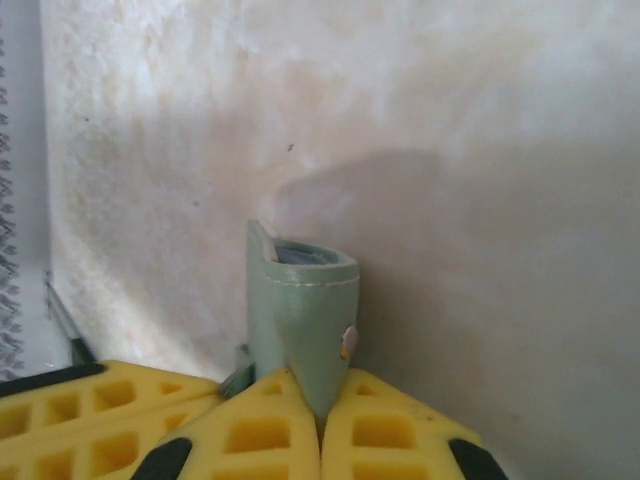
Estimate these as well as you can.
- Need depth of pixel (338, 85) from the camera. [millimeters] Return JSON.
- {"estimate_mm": 118}
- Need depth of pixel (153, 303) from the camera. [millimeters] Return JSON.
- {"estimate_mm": 248}
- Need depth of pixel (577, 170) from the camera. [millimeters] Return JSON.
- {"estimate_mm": 74}
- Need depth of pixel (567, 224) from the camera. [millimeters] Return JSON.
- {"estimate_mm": 76}
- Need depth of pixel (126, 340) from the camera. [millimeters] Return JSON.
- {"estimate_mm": 298}
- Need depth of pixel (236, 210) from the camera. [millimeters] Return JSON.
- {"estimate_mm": 167}
